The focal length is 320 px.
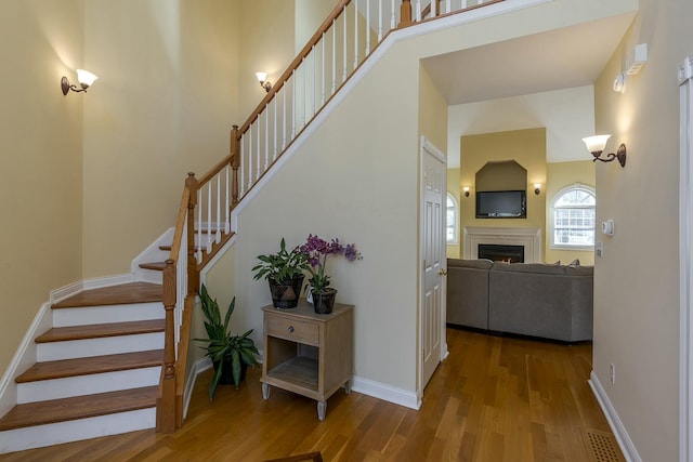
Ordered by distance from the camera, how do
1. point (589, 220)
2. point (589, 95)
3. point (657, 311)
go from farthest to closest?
1. point (589, 220)
2. point (589, 95)
3. point (657, 311)

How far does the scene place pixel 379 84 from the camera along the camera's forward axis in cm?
262

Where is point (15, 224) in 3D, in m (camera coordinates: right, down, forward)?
(-2.28, -0.04, 2.21)

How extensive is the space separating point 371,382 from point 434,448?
2.35 ft

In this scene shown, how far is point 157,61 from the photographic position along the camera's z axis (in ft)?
11.8

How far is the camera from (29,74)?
2.32 metres

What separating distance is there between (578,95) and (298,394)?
6.53m

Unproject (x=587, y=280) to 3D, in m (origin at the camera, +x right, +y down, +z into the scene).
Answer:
(2.74, 0.57, 3.65)

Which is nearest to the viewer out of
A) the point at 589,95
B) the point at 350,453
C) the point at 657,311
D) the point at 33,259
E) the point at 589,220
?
the point at 657,311

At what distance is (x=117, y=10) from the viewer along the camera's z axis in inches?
128

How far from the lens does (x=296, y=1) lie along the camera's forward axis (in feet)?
13.8

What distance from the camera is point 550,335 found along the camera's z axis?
373 centimetres

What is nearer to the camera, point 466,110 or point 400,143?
point 400,143

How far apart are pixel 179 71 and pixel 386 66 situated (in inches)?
106

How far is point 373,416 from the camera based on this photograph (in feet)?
7.71

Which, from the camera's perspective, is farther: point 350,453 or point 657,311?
point 350,453

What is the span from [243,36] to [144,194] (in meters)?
2.76

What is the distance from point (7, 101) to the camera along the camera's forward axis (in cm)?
212

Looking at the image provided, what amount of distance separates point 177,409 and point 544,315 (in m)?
3.81

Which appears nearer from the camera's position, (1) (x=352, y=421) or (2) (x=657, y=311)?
(2) (x=657, y=311)

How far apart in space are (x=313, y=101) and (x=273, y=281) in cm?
168

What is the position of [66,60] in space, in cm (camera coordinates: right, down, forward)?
(-242, -148, 278)

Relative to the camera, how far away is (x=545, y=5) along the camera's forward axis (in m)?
2.08
